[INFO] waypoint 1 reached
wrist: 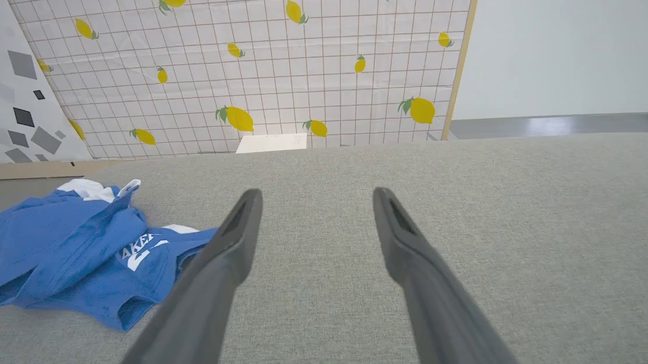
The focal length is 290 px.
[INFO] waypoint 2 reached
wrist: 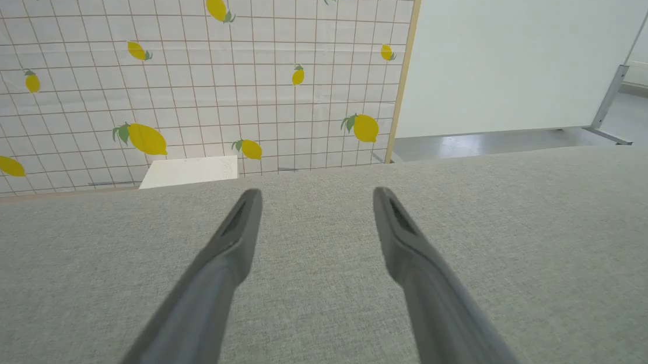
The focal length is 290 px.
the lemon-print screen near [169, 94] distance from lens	0.639 m.
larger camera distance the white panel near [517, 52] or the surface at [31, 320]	The white panel near [517, 52].
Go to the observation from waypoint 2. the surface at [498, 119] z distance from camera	1.189 m.
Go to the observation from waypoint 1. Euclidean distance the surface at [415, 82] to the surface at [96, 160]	1.128 m.
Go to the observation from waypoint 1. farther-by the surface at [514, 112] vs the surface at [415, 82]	0.266 m.
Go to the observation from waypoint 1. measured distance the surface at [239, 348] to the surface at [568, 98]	1.405 m.
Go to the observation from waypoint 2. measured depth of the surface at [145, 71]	0.599 m.
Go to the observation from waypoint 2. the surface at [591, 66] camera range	1.177 m.
